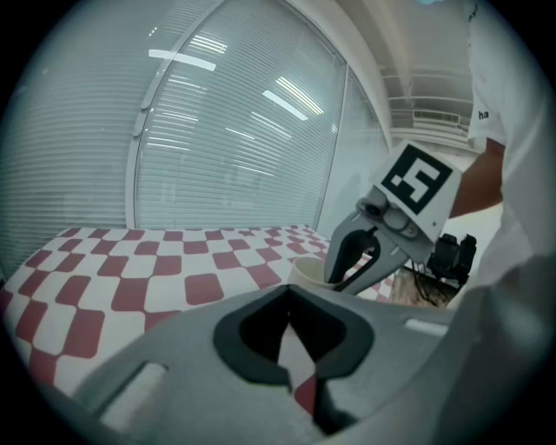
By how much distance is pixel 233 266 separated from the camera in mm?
319

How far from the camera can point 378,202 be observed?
0.400 feet

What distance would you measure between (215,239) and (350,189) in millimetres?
1388

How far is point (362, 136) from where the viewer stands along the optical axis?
123.3cm

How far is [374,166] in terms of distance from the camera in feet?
5.649

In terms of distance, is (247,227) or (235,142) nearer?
(235,142)

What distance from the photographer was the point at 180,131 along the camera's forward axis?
0.354 m

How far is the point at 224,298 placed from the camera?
0.707ft

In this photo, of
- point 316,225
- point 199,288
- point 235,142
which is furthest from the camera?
point 316,225

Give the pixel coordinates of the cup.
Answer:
(303, 270)

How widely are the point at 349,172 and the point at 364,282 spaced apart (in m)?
1.365

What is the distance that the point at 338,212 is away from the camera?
127.7cm

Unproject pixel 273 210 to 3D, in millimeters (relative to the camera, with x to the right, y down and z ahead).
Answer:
(-61, -64, 745)

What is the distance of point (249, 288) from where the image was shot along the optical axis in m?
0.260

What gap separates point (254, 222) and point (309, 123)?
720 mm

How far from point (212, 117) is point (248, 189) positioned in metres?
0.353

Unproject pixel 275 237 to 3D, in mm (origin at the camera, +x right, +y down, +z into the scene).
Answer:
(-36, 71, 588)
